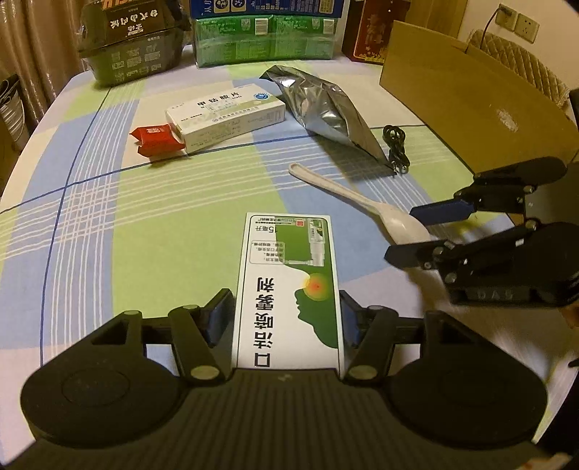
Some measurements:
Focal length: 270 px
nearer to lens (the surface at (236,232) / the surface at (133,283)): surface at (133,283)
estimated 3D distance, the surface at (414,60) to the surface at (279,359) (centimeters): 41.5
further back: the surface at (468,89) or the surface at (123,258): surface at (468,89)
